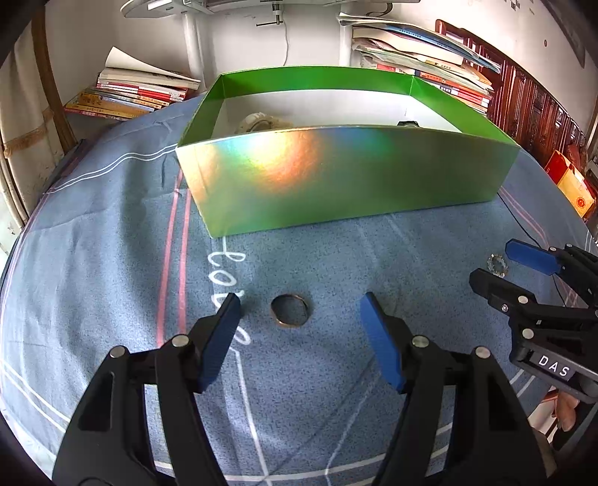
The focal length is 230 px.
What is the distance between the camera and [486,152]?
12.4 centimetres

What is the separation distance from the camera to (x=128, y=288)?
0.12 m

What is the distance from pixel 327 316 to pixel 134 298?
12.5 centimetres

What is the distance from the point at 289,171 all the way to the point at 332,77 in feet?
0.70

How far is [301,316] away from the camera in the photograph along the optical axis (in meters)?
0.12

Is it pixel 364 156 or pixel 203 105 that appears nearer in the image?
pixel 364 156

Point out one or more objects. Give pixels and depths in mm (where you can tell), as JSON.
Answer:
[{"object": "pale bracelet", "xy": [260, 122]}, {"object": "shiny green box", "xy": [348, 180], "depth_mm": 133}, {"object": "thin copper-coloured ring", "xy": [290, 310]}, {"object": "silver ring", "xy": [497, 264]}]

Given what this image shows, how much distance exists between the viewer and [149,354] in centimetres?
6.7

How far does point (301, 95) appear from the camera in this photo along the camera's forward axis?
25.8cm

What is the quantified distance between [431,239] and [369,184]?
67 mm

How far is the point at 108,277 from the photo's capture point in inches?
5.13

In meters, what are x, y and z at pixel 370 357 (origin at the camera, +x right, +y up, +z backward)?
(0.038, -0.063, -0.105)

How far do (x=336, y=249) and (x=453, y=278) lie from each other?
8.6cm

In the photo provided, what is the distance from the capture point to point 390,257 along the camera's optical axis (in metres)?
0.14

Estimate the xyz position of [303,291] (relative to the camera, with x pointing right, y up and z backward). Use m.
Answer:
(0.003, -0.031, -0.131)

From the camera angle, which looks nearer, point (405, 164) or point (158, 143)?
point (405, 164)

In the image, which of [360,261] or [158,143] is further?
[158,143]

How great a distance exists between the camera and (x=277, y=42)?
0.41 metres
